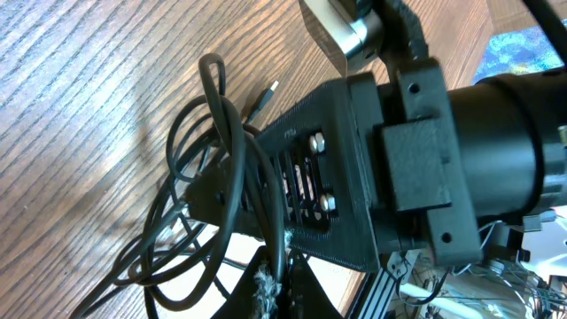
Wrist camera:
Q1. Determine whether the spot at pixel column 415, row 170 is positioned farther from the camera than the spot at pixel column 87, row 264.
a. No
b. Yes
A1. a. No

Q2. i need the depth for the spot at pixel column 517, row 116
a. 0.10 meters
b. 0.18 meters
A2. a. 0.10 meters

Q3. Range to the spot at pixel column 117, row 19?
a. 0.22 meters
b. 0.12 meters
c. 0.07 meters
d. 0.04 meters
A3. a. 0.22 meters

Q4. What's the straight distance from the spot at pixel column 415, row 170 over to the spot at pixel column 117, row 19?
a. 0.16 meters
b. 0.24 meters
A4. b. 0.24 meters

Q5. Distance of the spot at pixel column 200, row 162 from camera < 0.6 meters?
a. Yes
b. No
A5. a. Yes

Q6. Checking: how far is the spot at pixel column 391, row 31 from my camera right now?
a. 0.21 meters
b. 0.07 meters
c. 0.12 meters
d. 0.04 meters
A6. c. 0.12 meters

